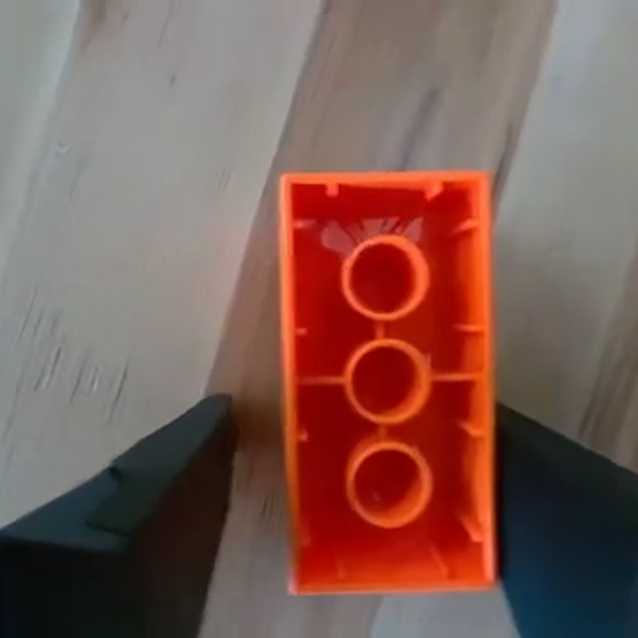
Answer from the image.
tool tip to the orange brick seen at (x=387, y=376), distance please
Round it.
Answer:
It's 2 cm.
